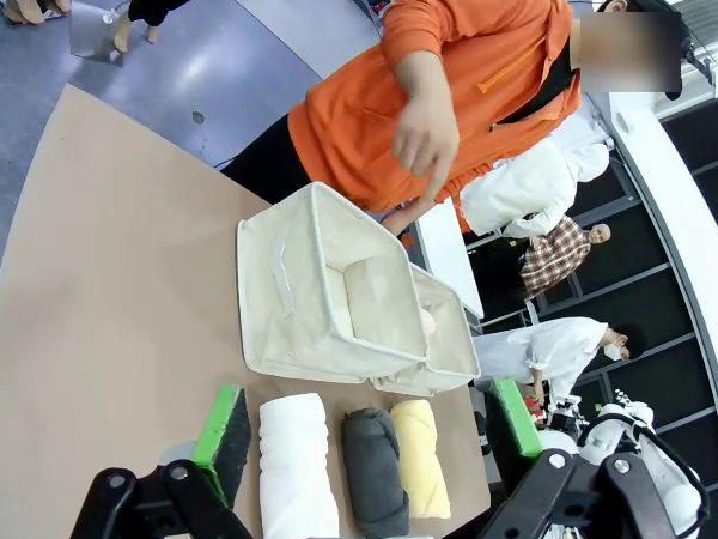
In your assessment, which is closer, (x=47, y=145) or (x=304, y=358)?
(x=47, y=145)

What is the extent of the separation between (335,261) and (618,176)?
161.21 inches

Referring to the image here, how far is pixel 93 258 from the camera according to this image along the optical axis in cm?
37.8

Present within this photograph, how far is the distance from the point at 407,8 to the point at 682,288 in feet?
12.729

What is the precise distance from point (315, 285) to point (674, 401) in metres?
3.960

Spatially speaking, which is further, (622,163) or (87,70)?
(622,163)

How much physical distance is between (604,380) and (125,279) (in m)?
4.020

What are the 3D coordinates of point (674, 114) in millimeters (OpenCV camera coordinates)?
(3188, -1578, 3358)

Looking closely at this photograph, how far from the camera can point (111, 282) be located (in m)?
0.388

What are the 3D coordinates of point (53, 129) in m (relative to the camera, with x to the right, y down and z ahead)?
(-0.329, -0.151, 0.368)

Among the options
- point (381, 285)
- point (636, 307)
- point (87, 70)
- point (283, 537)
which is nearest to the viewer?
point (283, 537)

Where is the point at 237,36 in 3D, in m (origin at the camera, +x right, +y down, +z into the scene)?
(-0.753, -1.443, 2.350)

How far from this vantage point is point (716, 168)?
3.031 m

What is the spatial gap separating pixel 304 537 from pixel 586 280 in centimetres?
403.5

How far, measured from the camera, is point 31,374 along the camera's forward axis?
280 mm

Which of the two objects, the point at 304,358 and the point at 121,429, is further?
the point at 304,358

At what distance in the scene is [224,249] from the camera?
0.559 m

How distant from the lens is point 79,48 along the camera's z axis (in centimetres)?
125.3

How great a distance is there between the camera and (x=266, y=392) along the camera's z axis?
0.527 meters

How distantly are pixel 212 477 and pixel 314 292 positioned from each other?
0.390 m

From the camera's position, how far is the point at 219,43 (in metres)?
2.154

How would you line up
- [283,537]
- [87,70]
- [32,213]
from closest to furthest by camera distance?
[32,213]
[283,537]
[87,70]

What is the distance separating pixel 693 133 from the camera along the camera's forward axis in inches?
126.77
